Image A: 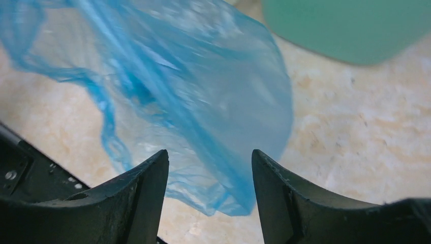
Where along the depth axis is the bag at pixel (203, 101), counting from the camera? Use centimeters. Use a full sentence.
As far as I can tell, the bag at pixel (203, 101) is 30.4 cm from the camera.
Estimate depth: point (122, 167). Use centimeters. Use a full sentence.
The distance between the camera and point (122, 167) comes out to 32.7 cm.
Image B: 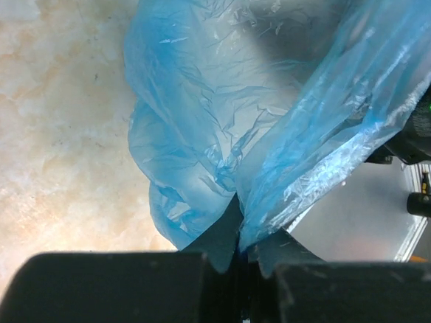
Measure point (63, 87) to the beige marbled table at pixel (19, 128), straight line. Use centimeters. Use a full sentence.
Between point (63, 87) and the beige marbled table at pixel (19, 128), the distance is 5.5 cm.
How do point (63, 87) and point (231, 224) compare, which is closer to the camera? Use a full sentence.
Of point (63, 87) and point (231, 224), the lower depth value goes to point (231, 224).
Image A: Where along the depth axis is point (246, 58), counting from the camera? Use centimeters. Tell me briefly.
The camera depth at point (246, 58) is 29.9 cm.
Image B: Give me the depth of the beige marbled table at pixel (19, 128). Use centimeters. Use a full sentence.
The camera depth at the beige marbled table at pixel (19, 128) is 30.8 cm.
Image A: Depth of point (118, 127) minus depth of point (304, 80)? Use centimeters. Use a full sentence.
The distance from the camera to point (118, 127) exceeds that to point (304, 80) by 4.7 cm.
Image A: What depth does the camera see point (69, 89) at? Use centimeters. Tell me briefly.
The range from the camera to point (69, 89) is 36.9 cm.
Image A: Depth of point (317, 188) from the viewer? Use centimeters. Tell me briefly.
In camera coordinates, point (317, 188) has a depth of 8.6 cm.
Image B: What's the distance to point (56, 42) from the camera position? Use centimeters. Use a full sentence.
As far as I can tell, point (56, 42) is 31.8 cm from the camera.
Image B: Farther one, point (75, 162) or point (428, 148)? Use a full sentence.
From the camera's viewpoint, the farther of point (75, 162) and point (428, 148) is point (75, 162).
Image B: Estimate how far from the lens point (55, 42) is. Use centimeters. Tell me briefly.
Point (55, 42) sits 31.8 cm from the camera.
